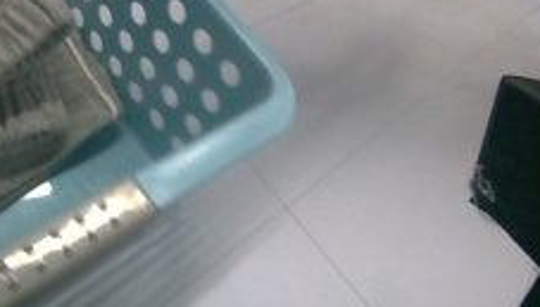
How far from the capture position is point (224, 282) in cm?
21.0

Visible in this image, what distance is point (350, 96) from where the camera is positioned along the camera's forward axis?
304mm

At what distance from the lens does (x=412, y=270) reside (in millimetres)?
260

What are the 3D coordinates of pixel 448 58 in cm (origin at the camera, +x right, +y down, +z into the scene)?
(11.8, -6.4, 36.9)

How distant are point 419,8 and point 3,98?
1.008ft

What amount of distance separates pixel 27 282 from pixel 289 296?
0.458 feet

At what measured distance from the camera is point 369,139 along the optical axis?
0.960 feet

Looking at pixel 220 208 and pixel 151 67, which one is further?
pixel 220 208

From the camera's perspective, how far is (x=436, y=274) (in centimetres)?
26.6

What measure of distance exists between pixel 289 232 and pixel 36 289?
0.15 meters

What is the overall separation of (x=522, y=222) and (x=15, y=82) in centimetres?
15.6

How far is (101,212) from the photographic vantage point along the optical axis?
112mm

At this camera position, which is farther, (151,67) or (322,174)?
(322,174)

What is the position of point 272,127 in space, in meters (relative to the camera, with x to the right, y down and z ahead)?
(0.000, -0.008, 0.150)

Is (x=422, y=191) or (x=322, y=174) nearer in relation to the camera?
(x=322, y=174)

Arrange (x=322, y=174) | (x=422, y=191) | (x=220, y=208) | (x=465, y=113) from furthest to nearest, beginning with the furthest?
(x=465, y=113) > (x=422, y=191) > (x=322, y=174) > (x=220, y=208)

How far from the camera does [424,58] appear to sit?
1.169ft

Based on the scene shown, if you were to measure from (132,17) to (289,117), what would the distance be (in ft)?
0.26

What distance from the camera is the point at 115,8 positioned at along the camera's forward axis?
19.5 cm

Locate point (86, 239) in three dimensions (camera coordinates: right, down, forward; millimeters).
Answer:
(-40, 19, 108)

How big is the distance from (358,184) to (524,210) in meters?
0.18

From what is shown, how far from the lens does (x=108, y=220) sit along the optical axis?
0.11m

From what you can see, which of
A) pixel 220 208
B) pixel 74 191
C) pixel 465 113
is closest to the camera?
pixel 74 191
